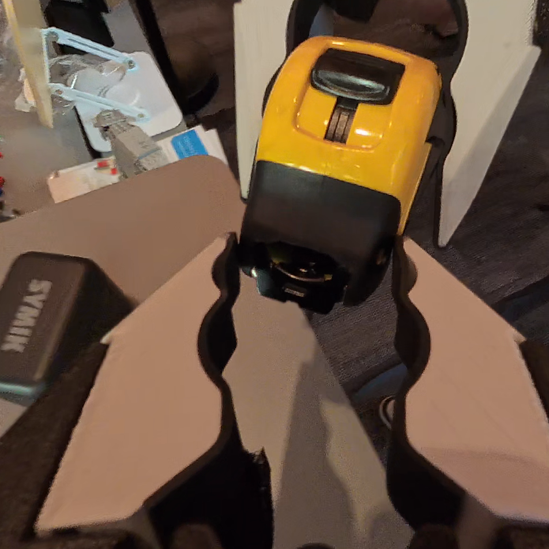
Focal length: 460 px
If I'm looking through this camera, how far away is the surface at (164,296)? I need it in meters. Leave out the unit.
0.107
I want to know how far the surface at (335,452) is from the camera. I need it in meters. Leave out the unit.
0.259
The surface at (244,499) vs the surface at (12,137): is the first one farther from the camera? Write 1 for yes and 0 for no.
0
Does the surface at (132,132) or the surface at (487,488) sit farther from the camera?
surface at (132,132)
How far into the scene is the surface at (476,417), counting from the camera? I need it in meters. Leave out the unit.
0.072
